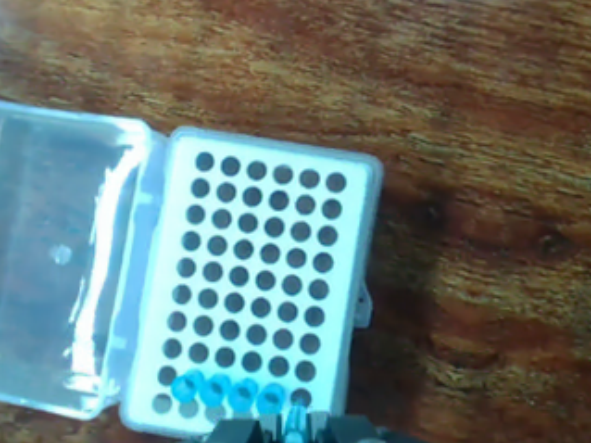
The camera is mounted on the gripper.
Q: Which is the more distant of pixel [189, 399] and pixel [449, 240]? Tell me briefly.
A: It's pixel [449, 240].
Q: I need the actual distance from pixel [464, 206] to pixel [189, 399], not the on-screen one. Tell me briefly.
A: About 149 mm, straight-line.
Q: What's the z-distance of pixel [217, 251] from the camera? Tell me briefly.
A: Depth: 325 mm.
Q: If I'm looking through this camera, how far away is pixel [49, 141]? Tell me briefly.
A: It's about 385 mm away.
